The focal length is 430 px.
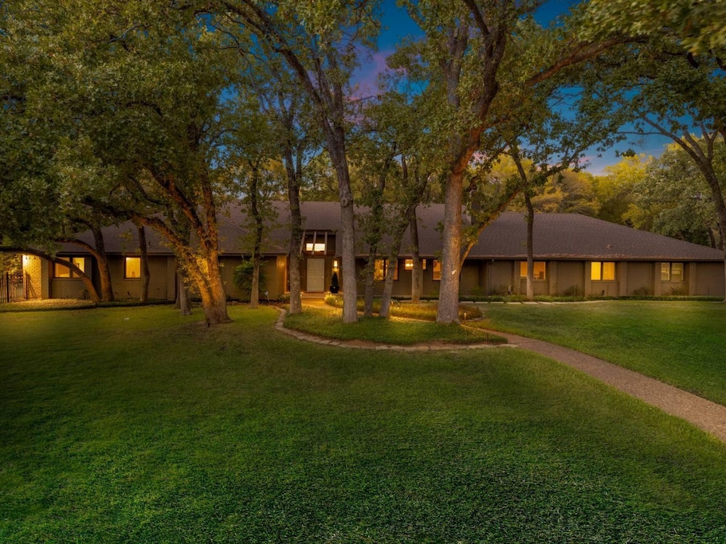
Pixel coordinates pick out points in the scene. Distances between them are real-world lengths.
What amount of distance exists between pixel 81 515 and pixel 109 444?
1.54 metres

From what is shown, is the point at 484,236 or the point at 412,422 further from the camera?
the point at 484,236

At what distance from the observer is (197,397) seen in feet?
22.1

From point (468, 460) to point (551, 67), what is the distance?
33.4ft

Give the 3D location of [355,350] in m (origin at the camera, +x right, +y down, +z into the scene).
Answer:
(-0.19, 1.87, 10.13)

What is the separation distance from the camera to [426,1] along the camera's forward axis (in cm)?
940

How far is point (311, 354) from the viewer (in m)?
9.87

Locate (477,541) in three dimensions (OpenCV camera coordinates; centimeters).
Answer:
(86, 202, 322)

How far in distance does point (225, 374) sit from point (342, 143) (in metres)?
8.05

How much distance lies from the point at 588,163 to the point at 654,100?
270 centimetres

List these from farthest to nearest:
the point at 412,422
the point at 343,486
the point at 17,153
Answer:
the point at 17,153 > the point at 412,422 > the point at 343,486

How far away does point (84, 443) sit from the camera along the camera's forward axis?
499 cm

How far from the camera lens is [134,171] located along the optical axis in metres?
10.7

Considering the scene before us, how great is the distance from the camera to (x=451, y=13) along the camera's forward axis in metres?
9.72

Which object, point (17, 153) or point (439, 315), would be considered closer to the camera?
point (17, 153)

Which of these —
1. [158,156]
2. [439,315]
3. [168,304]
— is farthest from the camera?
[168,304]

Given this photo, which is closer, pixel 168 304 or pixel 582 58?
pixel 582 58

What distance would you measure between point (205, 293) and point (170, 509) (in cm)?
1109

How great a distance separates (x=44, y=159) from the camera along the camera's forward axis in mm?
7208

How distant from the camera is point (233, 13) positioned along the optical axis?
12274mm

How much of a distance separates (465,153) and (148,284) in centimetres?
1756

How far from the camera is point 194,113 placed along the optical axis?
12.1 m

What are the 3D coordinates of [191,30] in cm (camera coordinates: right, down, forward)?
(-502, -707, 1247)
